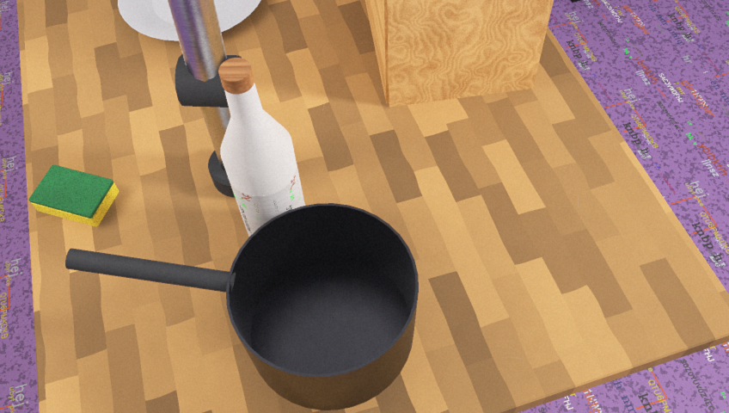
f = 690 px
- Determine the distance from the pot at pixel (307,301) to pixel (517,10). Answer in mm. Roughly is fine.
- 450 mm.
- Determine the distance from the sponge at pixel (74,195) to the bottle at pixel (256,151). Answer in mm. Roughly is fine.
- 342 mm.
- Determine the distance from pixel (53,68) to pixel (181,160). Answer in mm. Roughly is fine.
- 292 mm.
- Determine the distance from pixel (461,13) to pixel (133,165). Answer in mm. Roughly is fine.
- 486 mm.
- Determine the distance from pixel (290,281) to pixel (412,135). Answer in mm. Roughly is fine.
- 275 mm.
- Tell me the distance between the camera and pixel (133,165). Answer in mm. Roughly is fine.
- 961 mm.
